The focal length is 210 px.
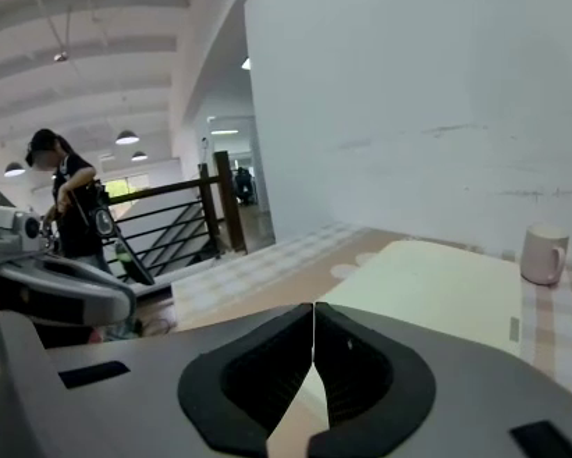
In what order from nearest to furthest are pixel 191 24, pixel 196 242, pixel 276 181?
pixel 276 181, pixel 191 24, pixel 196 242

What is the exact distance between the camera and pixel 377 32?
0.41 meters

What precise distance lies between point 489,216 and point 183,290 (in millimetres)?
748

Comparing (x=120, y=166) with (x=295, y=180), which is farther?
(x=120, y=166)

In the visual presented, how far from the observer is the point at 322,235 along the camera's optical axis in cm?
69.3

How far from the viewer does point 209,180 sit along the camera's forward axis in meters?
2.18

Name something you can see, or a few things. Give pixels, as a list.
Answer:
- person [68,196]
- case [443,280]

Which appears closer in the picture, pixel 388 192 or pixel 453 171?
pixel 453 171

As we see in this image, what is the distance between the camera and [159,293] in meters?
2.50

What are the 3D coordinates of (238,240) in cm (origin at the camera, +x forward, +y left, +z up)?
(250.7, 56.3, -13.6)

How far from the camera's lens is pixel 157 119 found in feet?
15.49

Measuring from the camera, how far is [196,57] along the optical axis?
5.915 feet

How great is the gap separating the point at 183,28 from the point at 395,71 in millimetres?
3840

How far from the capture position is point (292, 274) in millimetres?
489

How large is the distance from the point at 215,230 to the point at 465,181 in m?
2.61

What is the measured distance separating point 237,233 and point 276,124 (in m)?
1.68

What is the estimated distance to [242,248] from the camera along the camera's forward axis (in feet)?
8.39

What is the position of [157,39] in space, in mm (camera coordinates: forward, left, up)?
(2674, 2480, 3337)
